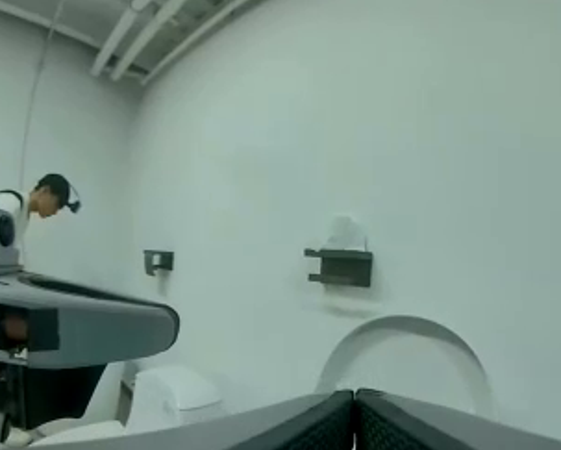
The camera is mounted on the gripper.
i need the depth for pixel column 176, row 423
Answer:
779 millimetres
Find a small black holder and give the pixel. (Use "None" if it's out of view.)
Answer:
column 341, row 265
